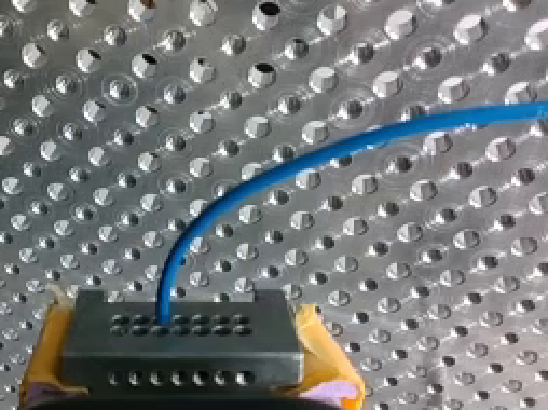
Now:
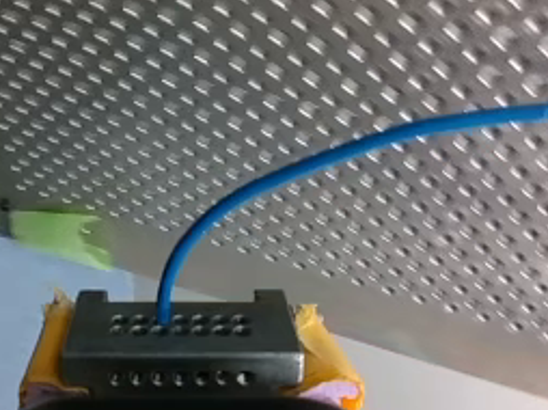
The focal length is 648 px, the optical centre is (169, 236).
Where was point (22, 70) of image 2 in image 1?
out of view
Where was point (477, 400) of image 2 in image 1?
out of view
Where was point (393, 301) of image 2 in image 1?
out of view
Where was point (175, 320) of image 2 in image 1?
on the gripper
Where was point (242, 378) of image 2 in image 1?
moved
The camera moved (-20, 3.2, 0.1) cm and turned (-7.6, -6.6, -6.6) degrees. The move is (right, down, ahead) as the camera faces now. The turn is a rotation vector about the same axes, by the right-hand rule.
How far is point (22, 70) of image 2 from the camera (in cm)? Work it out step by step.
Match in image 1: out of view, so can't triangulate
Depth ≈ 41.7 cm
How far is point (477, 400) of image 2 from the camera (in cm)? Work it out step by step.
Match in image 1: out of view, so can't triangulate
Depth ≈ 49.0 cm
